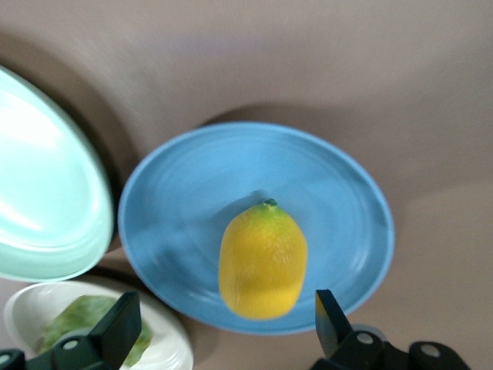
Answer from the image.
I need the width of the blue plate at (x=193, y=193).
a. 209 mm
b. 101 mm
a.
I need the width of the yellow lemon at (x=262, y=258).
a. 41 mm
b. 59 mm
b.
Distance of the yellow lemon at (x=262, y=258) from the lens?
a. 379 mm
b. 188 mm
c. 764 mm
b.
